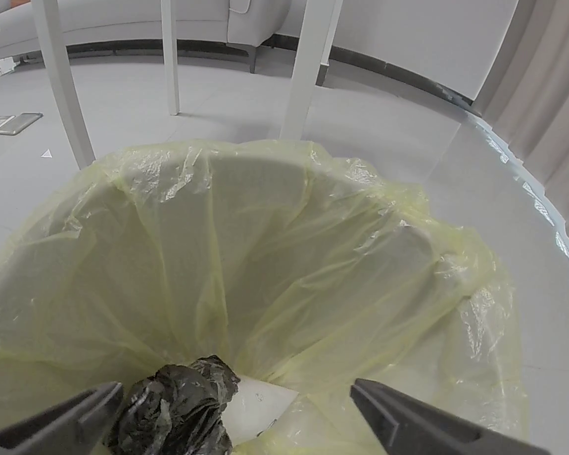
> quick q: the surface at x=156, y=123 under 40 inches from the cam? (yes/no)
yes
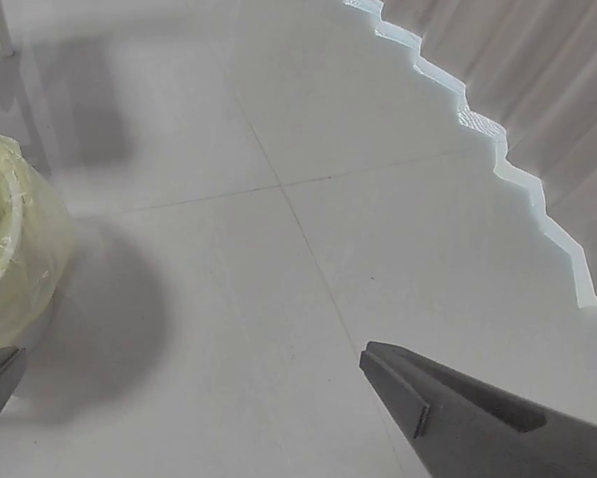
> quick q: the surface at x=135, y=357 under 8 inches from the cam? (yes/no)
no
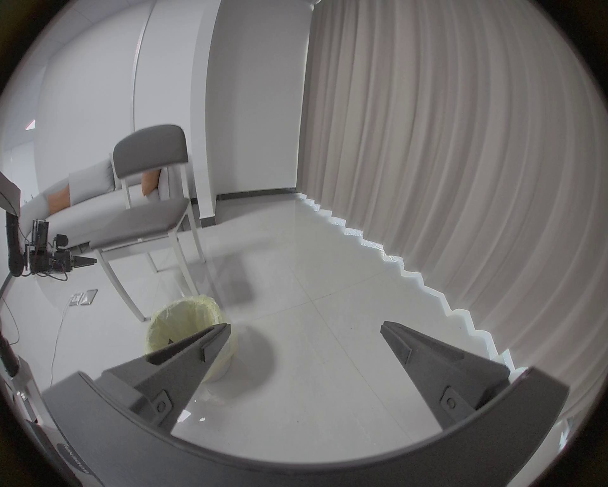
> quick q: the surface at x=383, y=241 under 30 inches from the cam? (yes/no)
no
